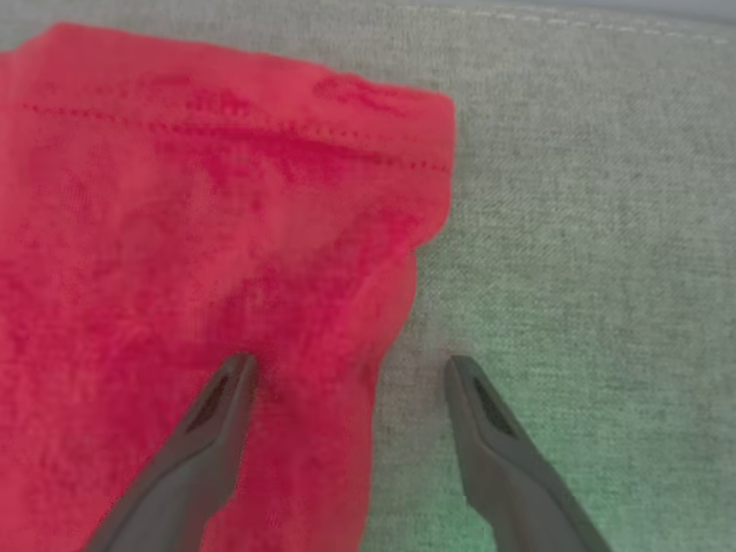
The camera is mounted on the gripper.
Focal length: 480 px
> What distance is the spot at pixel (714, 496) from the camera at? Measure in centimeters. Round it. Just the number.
12
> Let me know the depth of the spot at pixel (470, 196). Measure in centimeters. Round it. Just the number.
13
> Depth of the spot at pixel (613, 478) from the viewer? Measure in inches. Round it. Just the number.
5
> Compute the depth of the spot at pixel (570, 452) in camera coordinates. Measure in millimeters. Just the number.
121
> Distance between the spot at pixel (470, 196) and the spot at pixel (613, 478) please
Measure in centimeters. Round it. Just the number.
8
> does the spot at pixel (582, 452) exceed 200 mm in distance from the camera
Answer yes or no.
No
